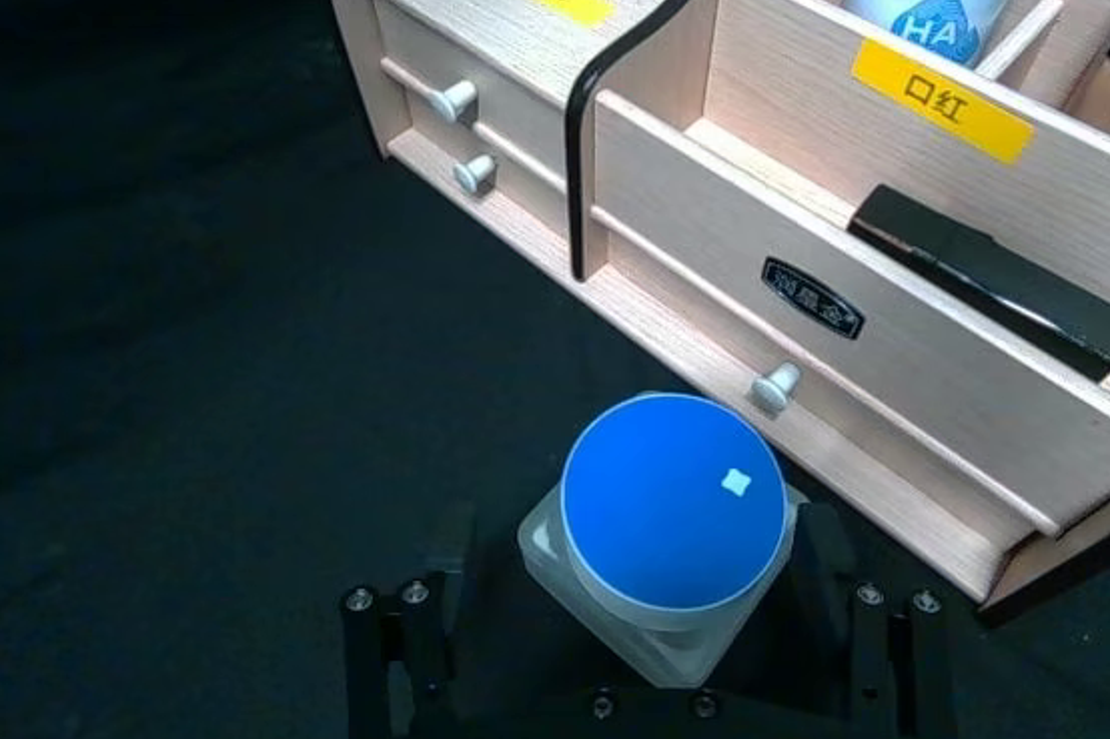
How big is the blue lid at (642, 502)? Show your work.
Real size ≈ 5.2 cm
Edges: (562, 502), (784, 502)
Size in the image = 784 − 562 = 222 px
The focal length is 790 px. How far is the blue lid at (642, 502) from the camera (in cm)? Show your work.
Depth = focal length × real size ÷ size in the image = 790 × 5.2 ÷ 222 = 18.5 cm
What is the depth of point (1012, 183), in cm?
20.7
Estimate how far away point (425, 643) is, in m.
0.126
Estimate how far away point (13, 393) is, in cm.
26.5
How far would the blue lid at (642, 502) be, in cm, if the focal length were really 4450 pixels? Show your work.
Depth = focal length × real size ÷ size in the image = 4450 × 5.2 ÷ 222 = 104.2 cm
